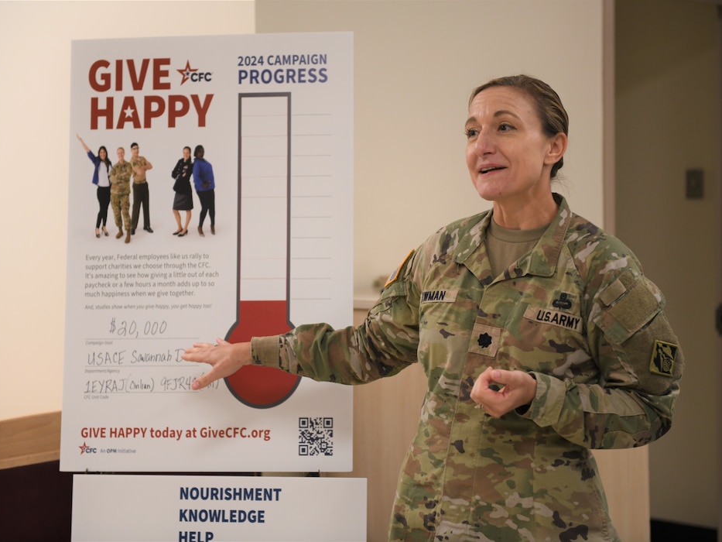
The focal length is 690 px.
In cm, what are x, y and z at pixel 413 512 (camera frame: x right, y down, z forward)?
(11, 49, 141)

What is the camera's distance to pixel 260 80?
1781 millimetres

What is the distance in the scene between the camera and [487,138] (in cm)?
142

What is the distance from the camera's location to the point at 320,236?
1748 millimetres

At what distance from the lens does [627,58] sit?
3642 millimetres

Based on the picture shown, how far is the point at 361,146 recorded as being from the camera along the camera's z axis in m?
2.64

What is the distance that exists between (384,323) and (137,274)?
66 cm

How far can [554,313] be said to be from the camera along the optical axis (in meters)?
1.32

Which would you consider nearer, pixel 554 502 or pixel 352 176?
pixel 554 502

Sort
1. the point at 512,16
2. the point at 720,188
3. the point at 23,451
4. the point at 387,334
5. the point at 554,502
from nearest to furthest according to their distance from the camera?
the point at 554,502 < the point at 387,334 < the point at 23,451 < the point at 512,16 < the point at 720,188

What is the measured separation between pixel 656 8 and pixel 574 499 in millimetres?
3052

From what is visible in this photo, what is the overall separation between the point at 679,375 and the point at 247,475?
1.20 meters

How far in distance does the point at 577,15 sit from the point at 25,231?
2532 mm

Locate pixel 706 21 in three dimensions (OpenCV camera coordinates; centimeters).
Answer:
(173, -125, 349)

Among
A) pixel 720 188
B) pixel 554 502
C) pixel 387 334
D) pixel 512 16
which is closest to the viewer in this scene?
pixel 554 502

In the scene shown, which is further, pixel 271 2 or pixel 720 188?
pixel 720 188

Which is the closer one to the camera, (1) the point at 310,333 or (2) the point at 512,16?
(1) the point at 310,333

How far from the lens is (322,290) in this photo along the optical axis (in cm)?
174

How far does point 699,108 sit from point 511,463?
2.85 metres

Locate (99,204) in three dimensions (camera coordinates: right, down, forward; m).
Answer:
(-0.68, -0.17, 1.80)

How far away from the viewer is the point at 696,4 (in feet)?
11.5

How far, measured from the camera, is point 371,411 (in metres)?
2.46

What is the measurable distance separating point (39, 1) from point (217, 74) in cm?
184
